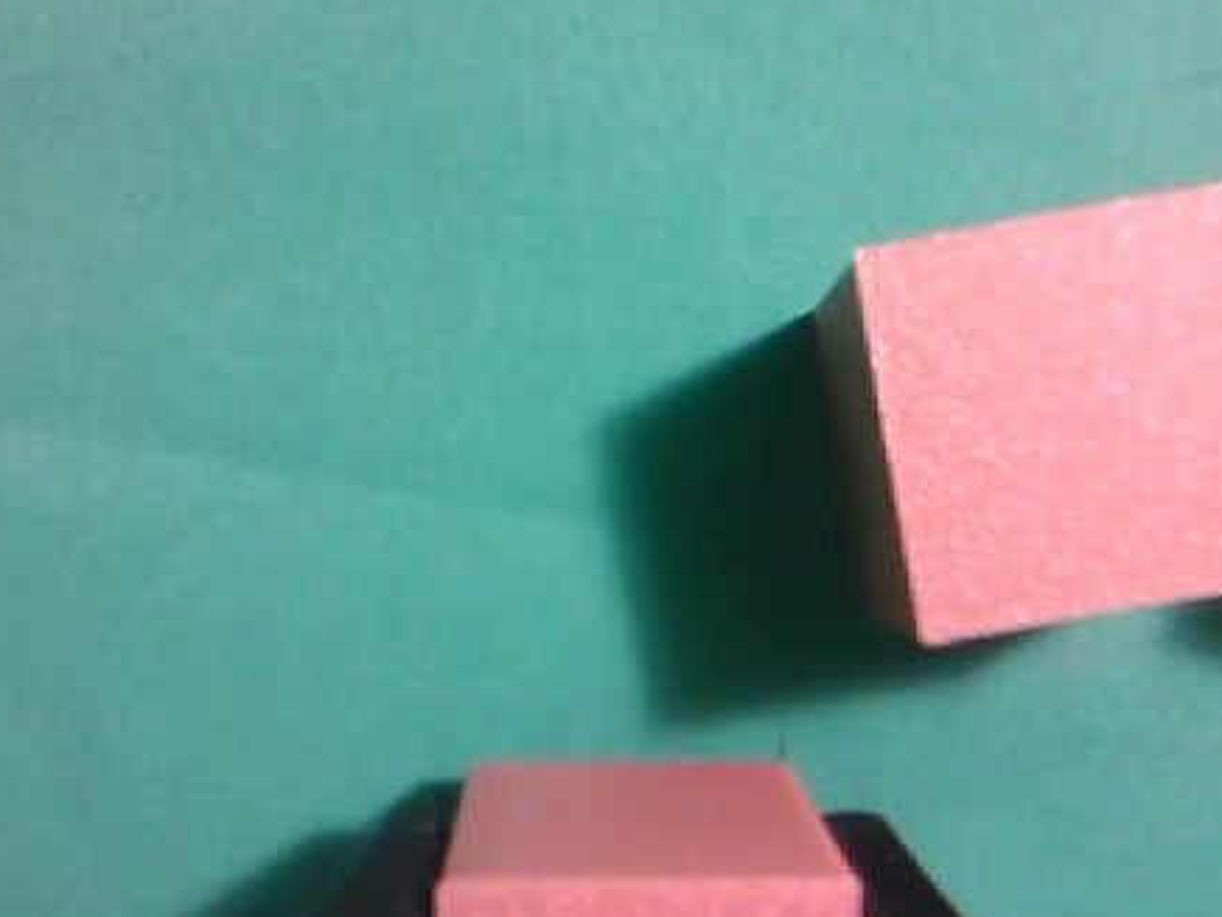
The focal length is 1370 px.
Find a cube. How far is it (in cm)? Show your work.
Position in the image: (1063, 391)
Edge pixels: (1031, 217), (1099, 610)
Size in the image = sqrt((1099 - 1031)^2 + (610 - 217)^2) = 399 px
True size: about 3.0 cm
Distance from the camera = focal length * true size / size in the image = 1370 * 3.0 / 399 = 10.3 cm
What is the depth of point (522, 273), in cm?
13.4
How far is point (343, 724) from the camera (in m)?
0.135
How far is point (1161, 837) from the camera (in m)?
0.134
